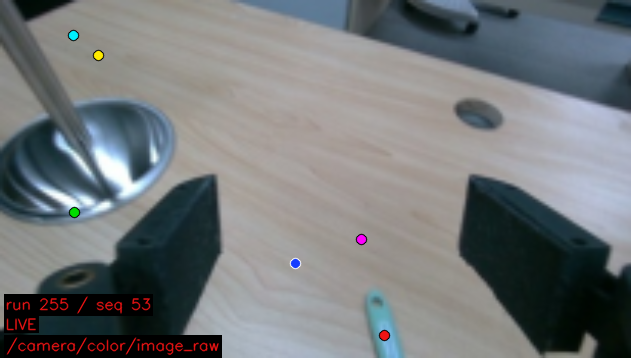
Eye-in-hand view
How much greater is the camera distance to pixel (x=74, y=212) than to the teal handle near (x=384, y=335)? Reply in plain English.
Just about 4.9cm.

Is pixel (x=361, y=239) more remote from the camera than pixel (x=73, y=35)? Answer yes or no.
no

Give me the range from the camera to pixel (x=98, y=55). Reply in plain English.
Approximately 40.3cm.

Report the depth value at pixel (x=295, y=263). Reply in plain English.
Looks like 25.1cm.

